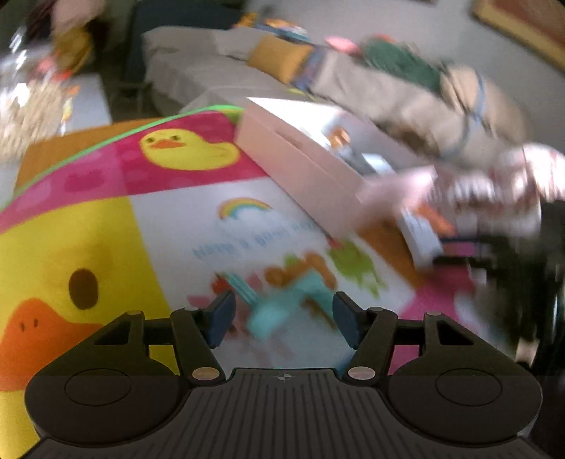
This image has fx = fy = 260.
Depth of the point at (x=206, y=90) minus depth of the point at (x=361, y=350) (centimetres)? Use a full sentence. The point at (x=206, y=90) is more remote from the camera than the point at (x=361, y=350) by 85.7 cm.
Estimate depth: the point at (x=363, y=358). [centimetres] Use a full sentence. The distance from the camera to the point at (x=363, y=358) is 6.7 cm.
i need the depth for the point at (x=319, y=178)
[centimetres] Use a full sentence. The range from the camera to the point at (x=319, y=178) is 24.4 cm.
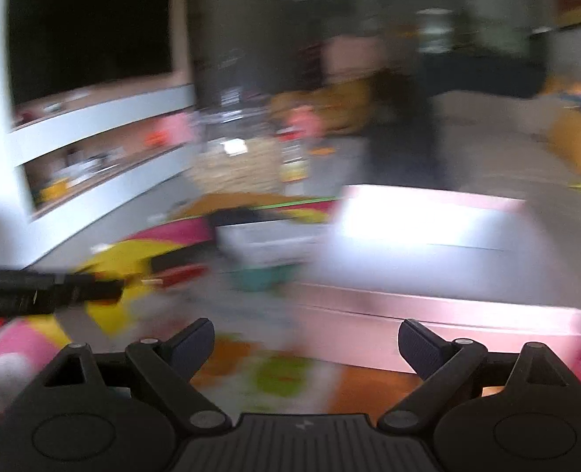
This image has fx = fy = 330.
Depth of the point at (x=235, y=73) minus depth of the point at (x=113, y=174) (centimetres)? Use a full sentence. The point at (x=235, y=73) is more remote from the camera than the point at (x=113, y=174) by 141.1 cm.
Estimate depth: the point at (x=61, y=366). [centimetres] Use a full sentence. The distance from the camera to the point at (x=61, y=366) is 6.8 cm.
i need the depth for the point at (x=49, y=150)
[centimetres] Use a full sentence. The range from the camera to the point at (x=49, y=150) is 159.3 cm.
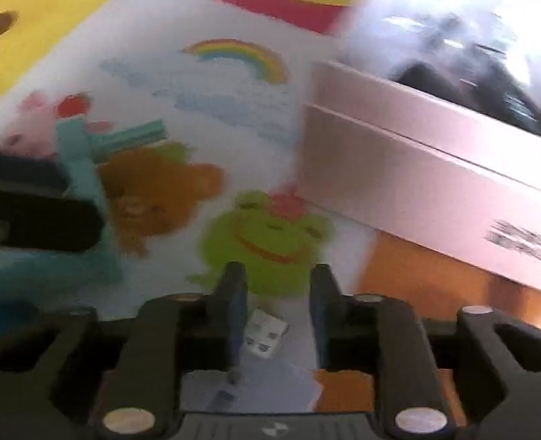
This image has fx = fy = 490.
Depth of the point at (x=247, y=206) minus depth of the point at (x=89, y=246) (centimetres)? Use a full sentence. The point at (x=247, y=206) is more remote from the camera than the point at (x=89, y=246) by 5.3 cm.
Estimate depth: the point at (x=419, y=111). [centimetres] Use a full sentence. The distance from the camera to the point at (x=419, y=111) is 14.3 cm.
i need the depth for the point at (x=258, y=2)
[centimetres] Use a full sentence. The range from the camera to the point at (x=258, y=2) is 28.1 cm.
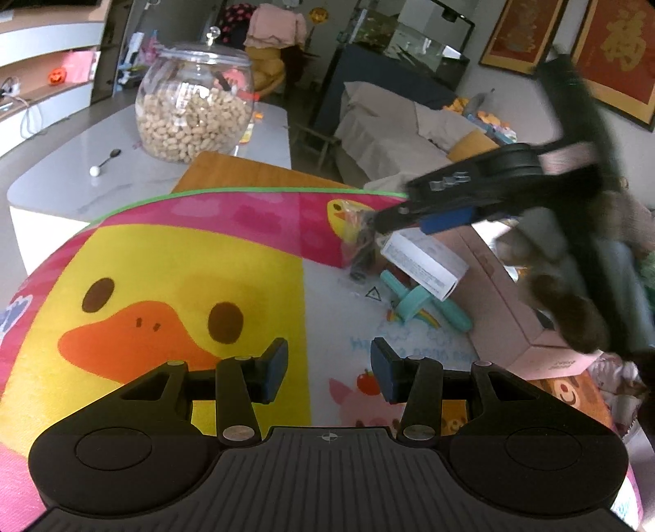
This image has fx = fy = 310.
Estimate depth: the point at (x=438, y=226). [centimetres] Use a full sentence. The distance from the camera to the point at (x=438, y=226) is 20.1 cm.
i need the depth for the point at (x=324, y=12)
[centimetres] Use a full sentence. The range from the camera to the point at (x=324, y=12) is 385.1 cm.
